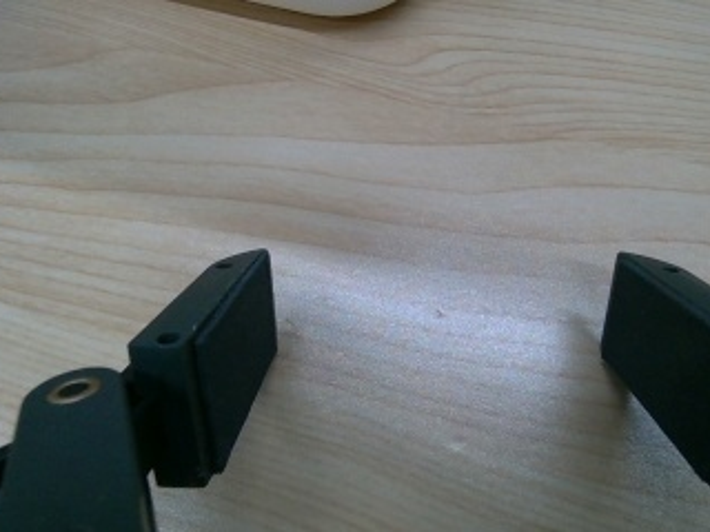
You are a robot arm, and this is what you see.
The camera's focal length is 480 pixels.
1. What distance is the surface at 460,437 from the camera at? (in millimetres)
92 mm.
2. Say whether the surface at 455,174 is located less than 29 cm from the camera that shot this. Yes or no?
Yes.
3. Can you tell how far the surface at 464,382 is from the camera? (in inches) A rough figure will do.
4 in.
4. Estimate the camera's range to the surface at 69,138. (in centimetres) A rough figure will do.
14 cm.
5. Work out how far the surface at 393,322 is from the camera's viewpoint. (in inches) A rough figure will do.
4 in.
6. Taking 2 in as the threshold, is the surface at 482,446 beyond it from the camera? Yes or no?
Yes.
